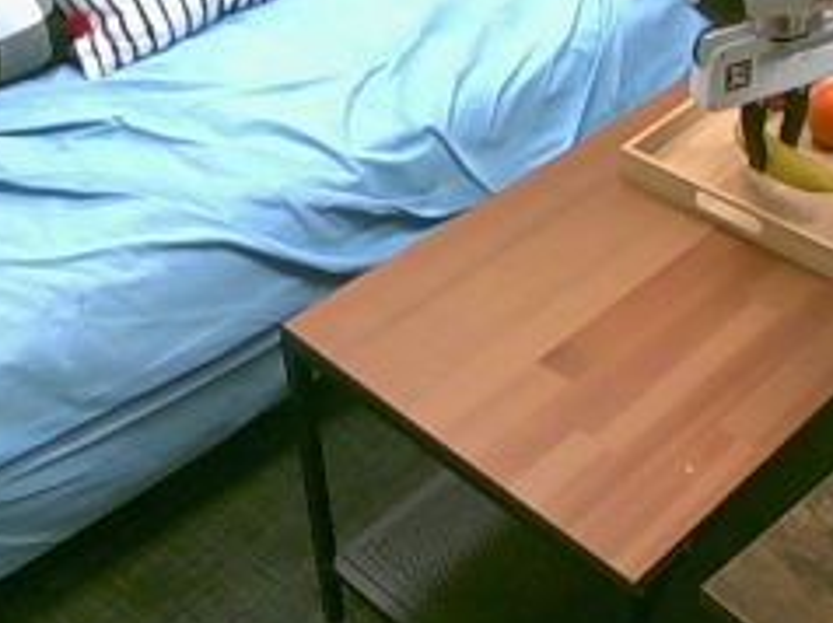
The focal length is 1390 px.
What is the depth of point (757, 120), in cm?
144.7
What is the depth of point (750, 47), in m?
1.388
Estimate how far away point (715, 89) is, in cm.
138.9
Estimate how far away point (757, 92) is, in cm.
142.0
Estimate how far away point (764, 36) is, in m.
1.393
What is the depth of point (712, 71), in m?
1.379
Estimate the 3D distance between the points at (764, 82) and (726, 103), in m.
0.049
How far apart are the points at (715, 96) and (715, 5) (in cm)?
16.8
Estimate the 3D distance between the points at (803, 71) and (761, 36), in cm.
7.6
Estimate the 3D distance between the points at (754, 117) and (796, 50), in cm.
8.2
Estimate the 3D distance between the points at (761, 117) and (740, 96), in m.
0.050
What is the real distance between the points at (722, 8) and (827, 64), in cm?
25.2
